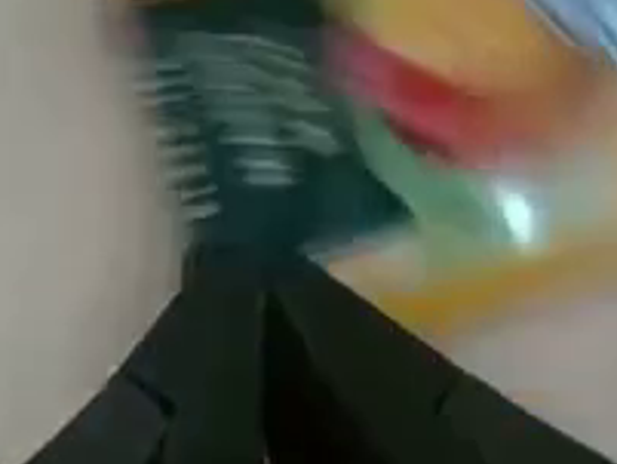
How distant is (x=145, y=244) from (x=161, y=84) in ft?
0.07

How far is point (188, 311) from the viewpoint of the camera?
0.289ft

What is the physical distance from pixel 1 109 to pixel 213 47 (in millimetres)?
29

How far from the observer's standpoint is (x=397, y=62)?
0.402 ft

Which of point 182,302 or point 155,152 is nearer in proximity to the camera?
point 182,302

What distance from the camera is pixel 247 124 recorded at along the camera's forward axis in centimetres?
12.0

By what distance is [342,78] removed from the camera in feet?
0.40

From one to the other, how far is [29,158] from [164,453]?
67mm

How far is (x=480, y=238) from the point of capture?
11.4 cm

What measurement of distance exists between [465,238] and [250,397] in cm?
4.7

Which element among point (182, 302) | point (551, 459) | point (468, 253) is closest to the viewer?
point (551, 459)

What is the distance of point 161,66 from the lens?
0.411 ft

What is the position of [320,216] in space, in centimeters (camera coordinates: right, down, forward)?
(0.1, -0.2, 11.5)

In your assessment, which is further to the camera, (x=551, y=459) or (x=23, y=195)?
(x=23, y=195)

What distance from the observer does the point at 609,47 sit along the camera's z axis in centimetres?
12.3

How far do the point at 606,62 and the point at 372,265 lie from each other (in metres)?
0.04

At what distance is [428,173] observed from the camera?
0.383 ft

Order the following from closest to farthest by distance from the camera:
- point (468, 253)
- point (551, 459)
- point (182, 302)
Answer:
1. point (551, 459)
2. point (182, 302)
3. point (468, 253)

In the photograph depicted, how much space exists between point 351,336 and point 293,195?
3.4 centimetres

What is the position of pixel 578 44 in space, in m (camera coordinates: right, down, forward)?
(0.032, -0.023, 0.124)

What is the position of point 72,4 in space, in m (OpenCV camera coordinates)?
(-0.032, -0.031, 0.131)

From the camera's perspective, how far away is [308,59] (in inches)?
4.85

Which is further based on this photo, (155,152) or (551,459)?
(155,152)
